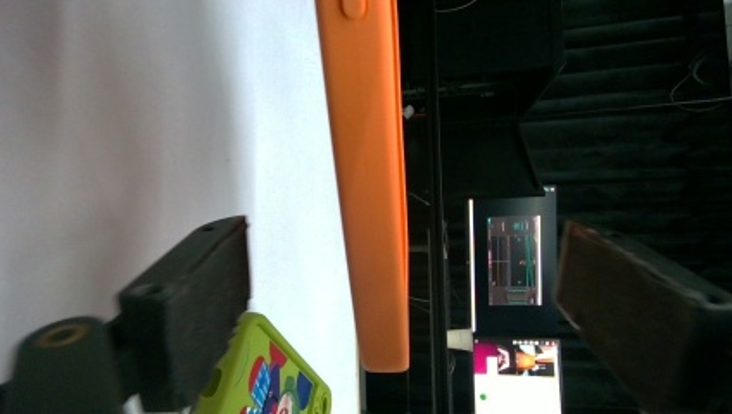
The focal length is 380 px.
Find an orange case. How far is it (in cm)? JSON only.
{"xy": [356, 21], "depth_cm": 6.1}
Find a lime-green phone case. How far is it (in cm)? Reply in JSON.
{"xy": [265, 382], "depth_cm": 19.1}
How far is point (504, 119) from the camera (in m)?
1.958
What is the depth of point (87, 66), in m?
0.112
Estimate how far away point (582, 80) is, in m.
2.129
